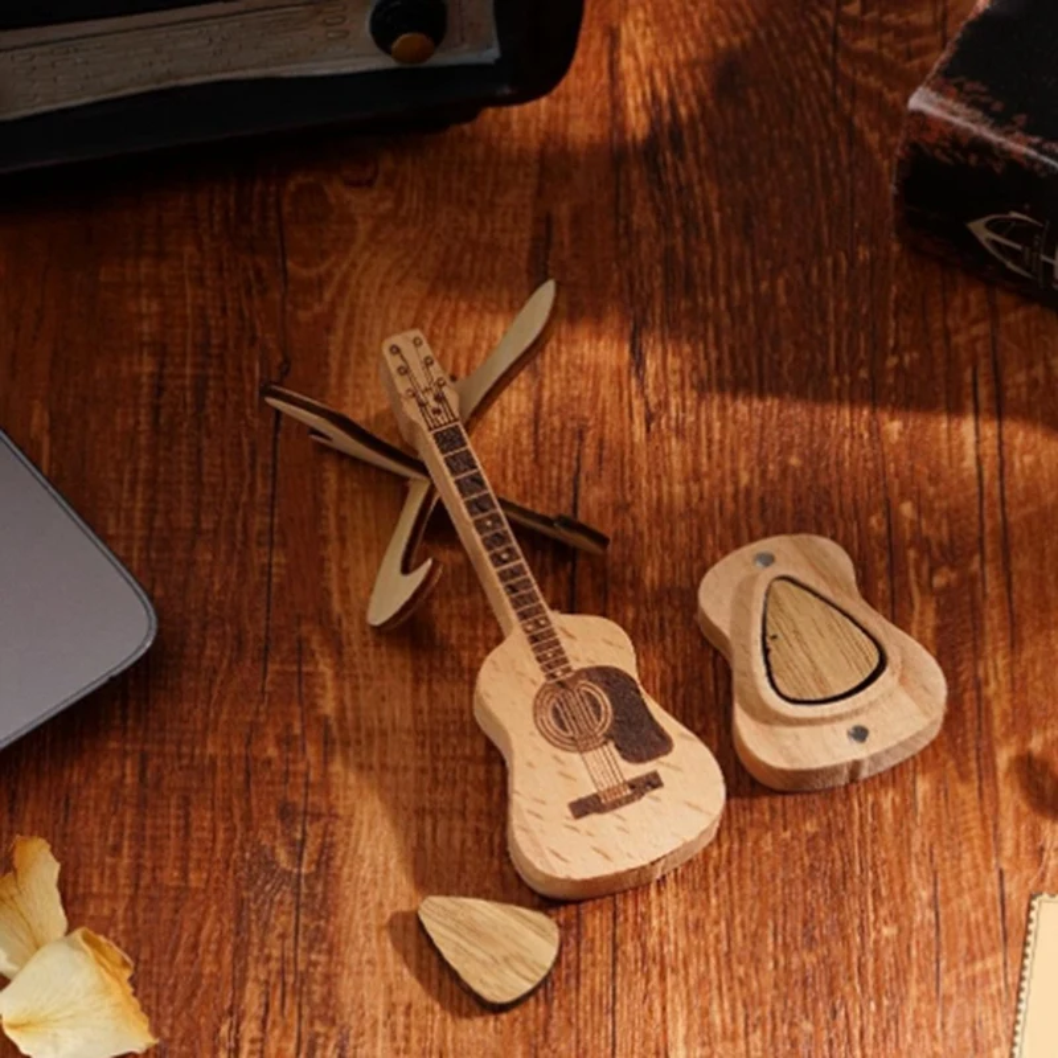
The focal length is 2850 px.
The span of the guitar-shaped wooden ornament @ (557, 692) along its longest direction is 118 millimetres.
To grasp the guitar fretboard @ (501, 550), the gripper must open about 6 millimetres.
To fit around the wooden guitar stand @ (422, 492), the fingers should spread 77 millimetres.
